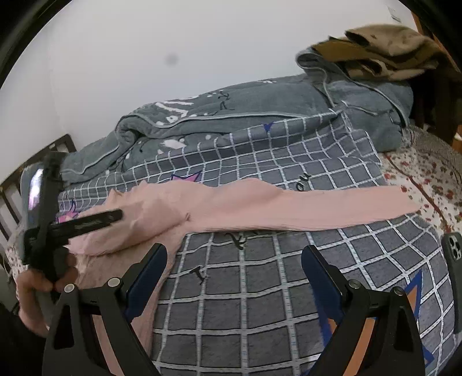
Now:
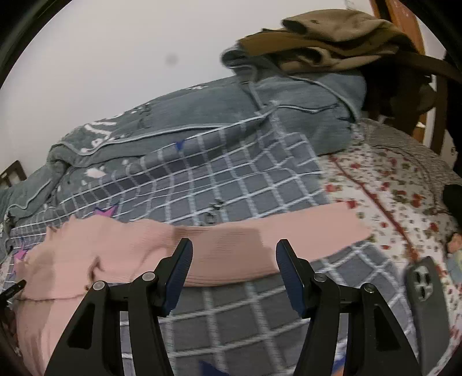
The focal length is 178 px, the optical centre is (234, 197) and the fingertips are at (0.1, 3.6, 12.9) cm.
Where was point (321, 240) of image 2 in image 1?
[385, 208]
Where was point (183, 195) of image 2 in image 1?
[274, 168]
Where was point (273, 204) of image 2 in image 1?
[347, 181]
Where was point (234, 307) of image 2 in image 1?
[330, 246]
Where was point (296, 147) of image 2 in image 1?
[360, 142]
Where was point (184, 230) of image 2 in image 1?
[282, 192]
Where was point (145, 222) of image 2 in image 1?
[250, 181]
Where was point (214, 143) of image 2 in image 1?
[297, 129]
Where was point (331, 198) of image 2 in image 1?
[389, 183]
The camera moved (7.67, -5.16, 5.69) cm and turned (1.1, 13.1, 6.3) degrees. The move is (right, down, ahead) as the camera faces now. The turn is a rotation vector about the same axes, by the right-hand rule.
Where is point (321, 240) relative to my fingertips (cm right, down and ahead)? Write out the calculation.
Same point in image 1: (385, 208)
Lens distortion: too large to triangulate
Depth: about 18.5 cm
Right of the camera: about 10.1 cm
Down from the camera: about 5.0 cm
Offset = (right, down, depth) - fingertips = (10.1, 5.0, 18.5) - (0.1, 3.6, 12.9) = (10.0, 1.4, 5.6) cm
Would the fingertips close on that exact spot? no
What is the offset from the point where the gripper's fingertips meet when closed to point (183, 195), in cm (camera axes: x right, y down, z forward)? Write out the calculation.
Same point in image 1: (274, 168)
Lens distortion: small
Without the rotation = (274, 168) rotated by (-1.1, -13.1, -6.3) degrees = (230, 170)
Shift in x = 230 - 183 = 47 px
Pixels from centre = 230 - 234 = -4 px
Depth = (focal length * move right - pixels from centre * move ahead) / shift = (178 * 7.67 - (-4) * 5.69) / 47 = (1365.26 - (-22.76)) / 47 = 1388.02 / 47 = 29.5 cm
Right of the camera: about -8.7 cm
Down from the camera: about -0.3 cm
Offset = (right, down, depth) - fingertips = (-8.7, -0.3, 29.5) - (0.1, 3.6, 12.9) = (-8.8, -3.9, 16.6) cm
Would the fingertips close on that exact spot? no
